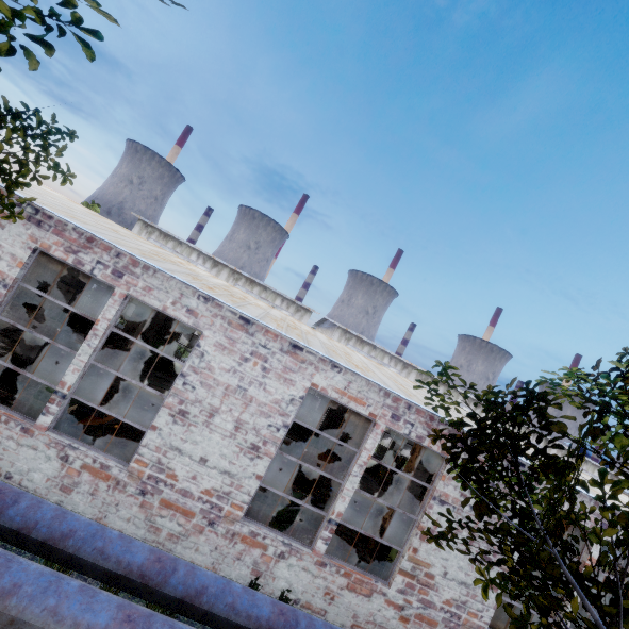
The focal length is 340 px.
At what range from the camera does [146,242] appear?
38.8 ft

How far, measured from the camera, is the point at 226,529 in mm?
7141

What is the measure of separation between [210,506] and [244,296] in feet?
20.3

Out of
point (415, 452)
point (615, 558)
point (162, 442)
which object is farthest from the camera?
point (415, 452)

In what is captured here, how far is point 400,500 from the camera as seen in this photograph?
1065 cm

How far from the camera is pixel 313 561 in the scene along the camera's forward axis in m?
7.31

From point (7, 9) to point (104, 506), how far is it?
777cm

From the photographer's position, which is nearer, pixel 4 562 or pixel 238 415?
pixel 4 562

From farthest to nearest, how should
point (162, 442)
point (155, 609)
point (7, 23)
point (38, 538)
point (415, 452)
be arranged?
point (415, 452)
point (162, 442)
point (155, 609)
point (38, 538)
point (7, 23)

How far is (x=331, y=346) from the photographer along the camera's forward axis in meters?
10.2

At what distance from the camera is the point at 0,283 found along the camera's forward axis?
6882 mm

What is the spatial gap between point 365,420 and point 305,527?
8264mm

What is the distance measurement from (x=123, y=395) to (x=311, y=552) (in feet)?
31.5

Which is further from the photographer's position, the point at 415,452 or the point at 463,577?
the point at 415,452

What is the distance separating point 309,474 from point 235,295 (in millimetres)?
9172

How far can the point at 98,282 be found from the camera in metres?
43.4

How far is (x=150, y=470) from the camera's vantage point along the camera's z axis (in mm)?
7030

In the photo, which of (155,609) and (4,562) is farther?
(155,609)

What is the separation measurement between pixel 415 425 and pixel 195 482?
4931mm

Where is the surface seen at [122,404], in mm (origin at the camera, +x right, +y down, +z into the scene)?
(-6885, 3279, 12409)

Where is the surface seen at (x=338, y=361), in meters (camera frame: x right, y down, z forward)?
(0.56, 1.07, 7.67)

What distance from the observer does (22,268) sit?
6.99 m

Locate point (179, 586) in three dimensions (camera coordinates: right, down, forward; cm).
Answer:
(-192, 389, 486)
